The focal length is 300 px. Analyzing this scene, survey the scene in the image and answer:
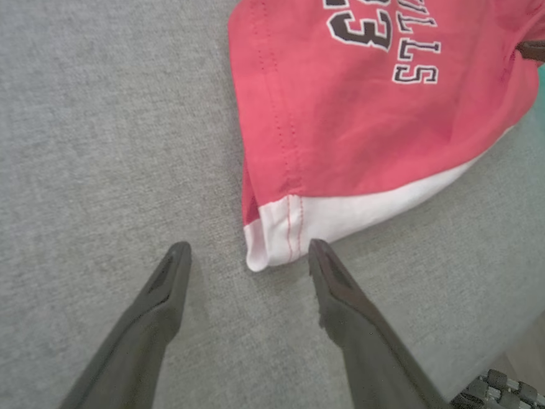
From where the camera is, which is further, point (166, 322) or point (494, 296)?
point (494, 296)

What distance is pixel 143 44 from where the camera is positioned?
125mm

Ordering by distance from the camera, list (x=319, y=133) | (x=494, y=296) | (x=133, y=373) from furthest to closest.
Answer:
1. (x=494, y=296)
2. (x=319, y=133)
3. (x=133, y=373)

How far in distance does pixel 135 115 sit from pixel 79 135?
0.83 inches

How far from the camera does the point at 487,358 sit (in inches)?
6.42

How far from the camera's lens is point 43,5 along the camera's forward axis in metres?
0.114

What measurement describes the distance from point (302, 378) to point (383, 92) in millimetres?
119

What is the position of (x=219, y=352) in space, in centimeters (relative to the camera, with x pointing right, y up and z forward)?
(-1.8, -5.1, 10.0)

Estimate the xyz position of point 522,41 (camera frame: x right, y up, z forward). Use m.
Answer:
(0.170, 0.111, 0.217)

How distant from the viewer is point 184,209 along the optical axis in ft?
0.359

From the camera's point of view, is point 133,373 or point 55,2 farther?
point 55,2

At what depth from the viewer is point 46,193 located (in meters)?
0.093

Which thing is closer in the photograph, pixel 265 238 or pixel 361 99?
pixel 265 238

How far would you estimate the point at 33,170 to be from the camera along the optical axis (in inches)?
3.67

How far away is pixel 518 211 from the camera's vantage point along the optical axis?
7.94 inches

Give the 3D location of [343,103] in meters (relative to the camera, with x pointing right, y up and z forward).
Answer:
(0.027, 0.039, 0.122)

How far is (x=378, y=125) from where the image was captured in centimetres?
13.0

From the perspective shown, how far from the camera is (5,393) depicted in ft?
0.240

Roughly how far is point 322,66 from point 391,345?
3.86 inches

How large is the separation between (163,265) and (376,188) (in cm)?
9.2

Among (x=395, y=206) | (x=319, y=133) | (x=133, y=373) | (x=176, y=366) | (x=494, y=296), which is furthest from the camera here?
(x=494, y=296)

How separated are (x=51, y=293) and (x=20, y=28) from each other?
0.100m

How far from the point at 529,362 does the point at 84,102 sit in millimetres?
900
